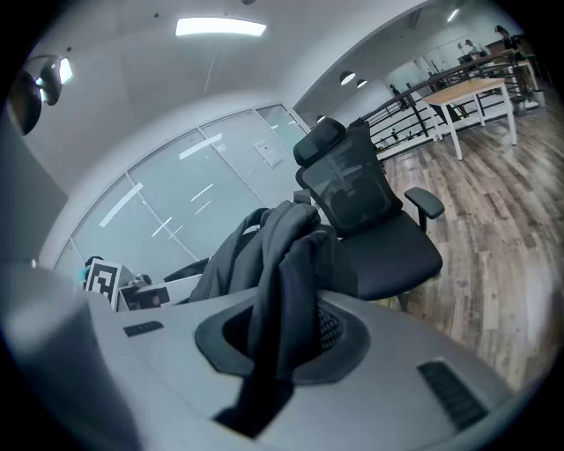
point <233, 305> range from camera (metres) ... 0.07
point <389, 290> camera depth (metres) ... 0.42
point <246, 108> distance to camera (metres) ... 1.82
